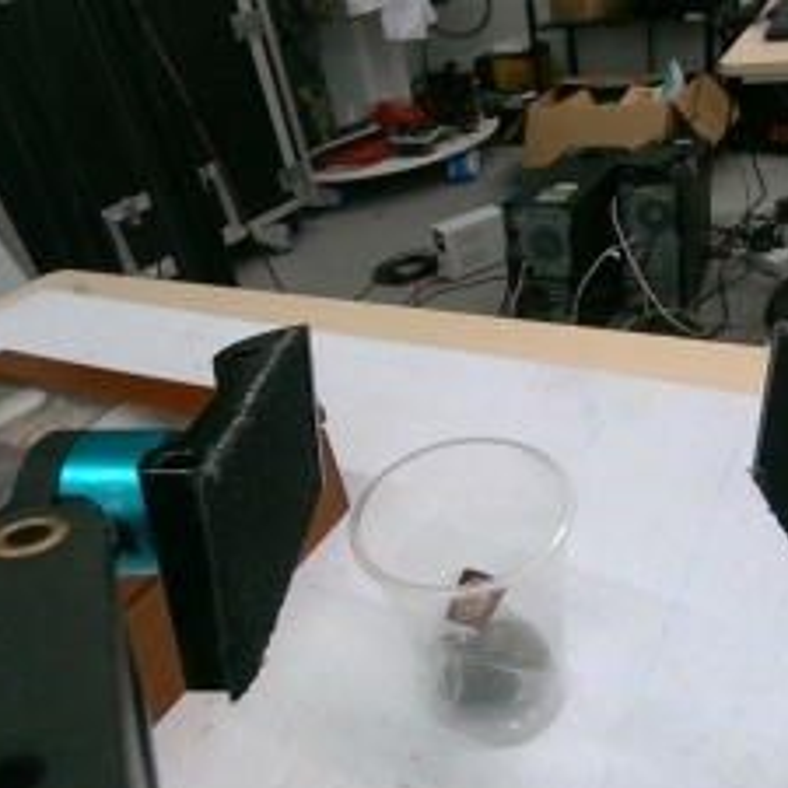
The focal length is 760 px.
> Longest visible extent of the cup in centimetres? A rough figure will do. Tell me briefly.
The longest measurement of the cup is around 10 cm.
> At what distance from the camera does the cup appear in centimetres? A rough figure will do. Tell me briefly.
The scene depth at the cup is 27 cm.
